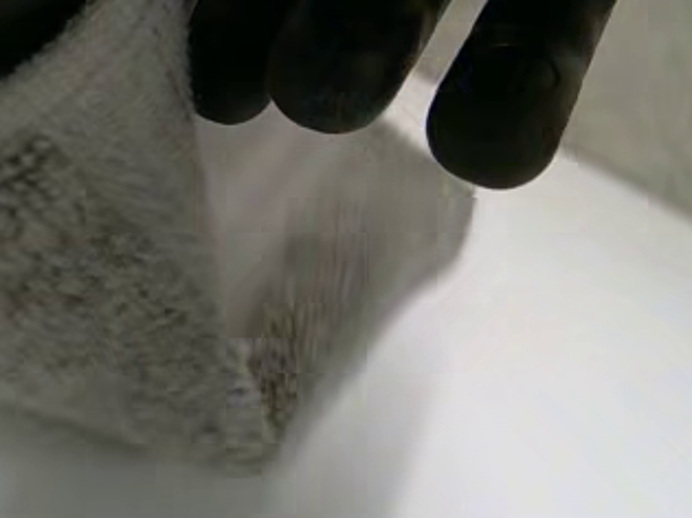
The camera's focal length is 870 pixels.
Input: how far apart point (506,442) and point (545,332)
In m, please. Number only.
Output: 0.08
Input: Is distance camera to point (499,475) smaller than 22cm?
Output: nope
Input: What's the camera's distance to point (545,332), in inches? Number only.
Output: 16
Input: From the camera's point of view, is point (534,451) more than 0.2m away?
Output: yep
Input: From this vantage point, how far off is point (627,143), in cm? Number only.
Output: 64
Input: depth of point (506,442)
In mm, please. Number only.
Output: 341
